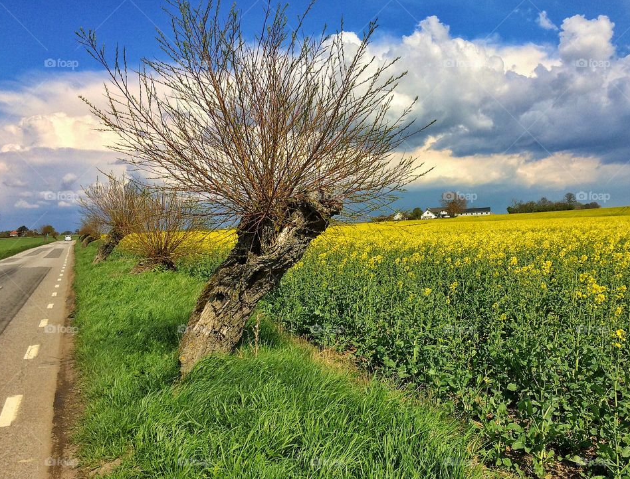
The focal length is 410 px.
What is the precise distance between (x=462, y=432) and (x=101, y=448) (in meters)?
3.34

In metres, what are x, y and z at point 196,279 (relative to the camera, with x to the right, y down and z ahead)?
(-3.83, 1.28, 13.33)

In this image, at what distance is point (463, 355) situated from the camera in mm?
4644

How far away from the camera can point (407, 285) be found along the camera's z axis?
26.3 feet

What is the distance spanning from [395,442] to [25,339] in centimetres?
759

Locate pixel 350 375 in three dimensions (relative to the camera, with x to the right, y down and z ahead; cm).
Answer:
(44, 167, 508)

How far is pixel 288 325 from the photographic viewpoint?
7.64 metres

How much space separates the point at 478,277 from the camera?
914 centimetres

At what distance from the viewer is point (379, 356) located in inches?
208

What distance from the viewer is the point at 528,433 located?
11.6 ft

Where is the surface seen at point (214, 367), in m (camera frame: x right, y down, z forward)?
(-1.20, 1.52, 4.91)

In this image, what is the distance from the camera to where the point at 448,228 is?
26516 mm

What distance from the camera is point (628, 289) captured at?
806cm

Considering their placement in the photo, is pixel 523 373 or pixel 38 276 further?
pixel 38 276

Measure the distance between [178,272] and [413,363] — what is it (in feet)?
41.7

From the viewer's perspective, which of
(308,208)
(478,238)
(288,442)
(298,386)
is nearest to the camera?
(288,442)

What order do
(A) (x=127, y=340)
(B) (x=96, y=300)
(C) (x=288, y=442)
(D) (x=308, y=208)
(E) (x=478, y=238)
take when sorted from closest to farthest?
(C) (x=288, y=442) < (D) (x=308, y=208) < (A) (x=127, y=340) < (B) (x=96, y=300) < (E) (x=478, y=238)

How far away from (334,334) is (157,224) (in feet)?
34.6

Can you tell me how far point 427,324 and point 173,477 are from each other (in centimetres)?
358

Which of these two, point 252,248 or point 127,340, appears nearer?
point 252,248

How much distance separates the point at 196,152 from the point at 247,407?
263 cm

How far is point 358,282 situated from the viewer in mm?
8507

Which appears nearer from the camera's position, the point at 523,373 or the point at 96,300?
the point at 523,373
